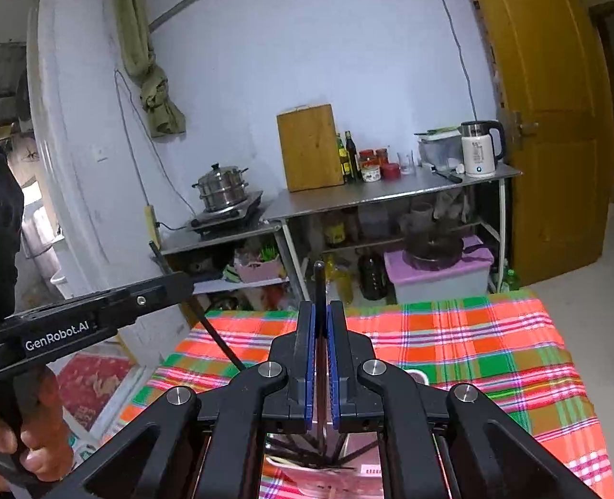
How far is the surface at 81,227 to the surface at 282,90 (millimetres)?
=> 1256 millimetres
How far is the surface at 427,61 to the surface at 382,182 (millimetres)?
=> 755 millimetres
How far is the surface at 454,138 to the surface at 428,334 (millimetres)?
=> 1115 millimetres
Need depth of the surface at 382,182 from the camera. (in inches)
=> 54.4 inches
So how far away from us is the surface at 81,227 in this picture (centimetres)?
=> 103.9 centimetres
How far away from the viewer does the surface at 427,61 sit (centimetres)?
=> 126.4 centimetres
